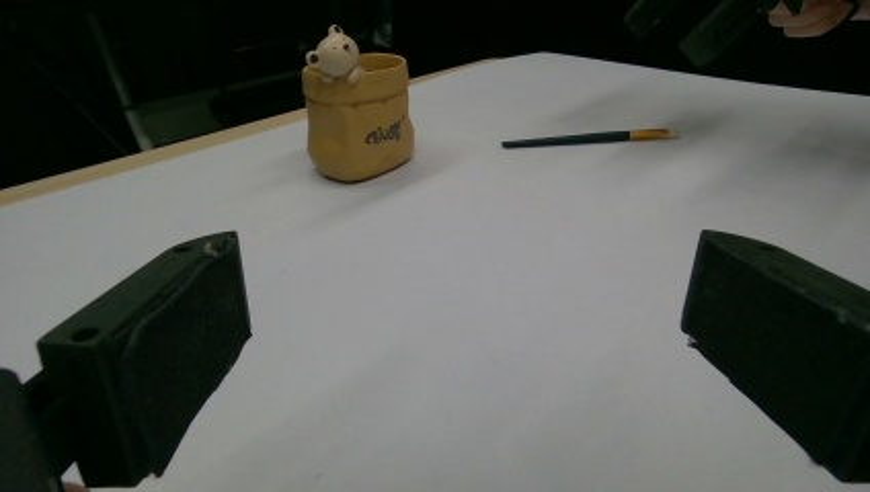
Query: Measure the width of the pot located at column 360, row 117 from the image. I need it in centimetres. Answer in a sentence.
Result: I'd say 7.3 centimeters.
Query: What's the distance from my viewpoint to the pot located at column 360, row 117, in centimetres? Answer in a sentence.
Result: It's about 31.3 centimeters away.
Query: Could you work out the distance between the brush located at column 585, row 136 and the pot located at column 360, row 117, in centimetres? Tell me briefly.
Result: Looks like 19.7 centimeters.
